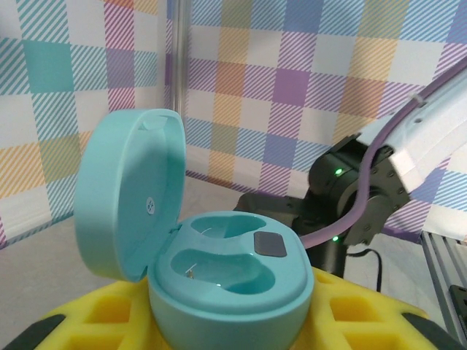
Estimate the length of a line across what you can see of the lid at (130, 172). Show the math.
Actual span ≈ 3.7 cm
Edges: (119, 278), (138, 110)
Apparent span = √((138 - 119)² + (278 - 110)²) = 169 px
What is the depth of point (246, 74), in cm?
78.9
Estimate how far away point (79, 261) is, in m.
0.488
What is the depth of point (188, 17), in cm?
80.4
